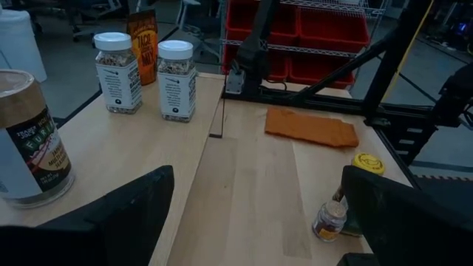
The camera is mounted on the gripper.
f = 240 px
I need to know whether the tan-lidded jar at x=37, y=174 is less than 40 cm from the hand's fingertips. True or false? true
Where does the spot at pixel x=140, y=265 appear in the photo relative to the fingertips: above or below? below
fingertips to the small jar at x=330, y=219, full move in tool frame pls right by 12.5 cm / down by 18.0 cm / forward by 19.1 cm
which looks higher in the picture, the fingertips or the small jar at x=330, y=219 the fingertips
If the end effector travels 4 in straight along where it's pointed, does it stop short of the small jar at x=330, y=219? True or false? true
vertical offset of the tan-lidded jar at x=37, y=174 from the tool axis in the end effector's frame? down by 4.5 cm
